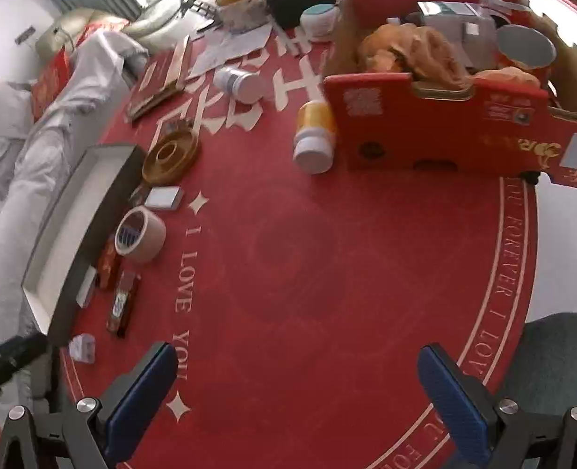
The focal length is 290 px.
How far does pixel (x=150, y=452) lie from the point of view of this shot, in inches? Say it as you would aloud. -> Seven inches.
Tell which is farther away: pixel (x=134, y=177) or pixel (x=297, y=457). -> Pixel (x=134, y=177).
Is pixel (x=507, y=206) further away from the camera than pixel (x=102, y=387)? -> No.
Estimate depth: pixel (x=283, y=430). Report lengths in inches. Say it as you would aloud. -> Six inches.
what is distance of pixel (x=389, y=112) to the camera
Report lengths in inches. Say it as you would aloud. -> Seven inches.
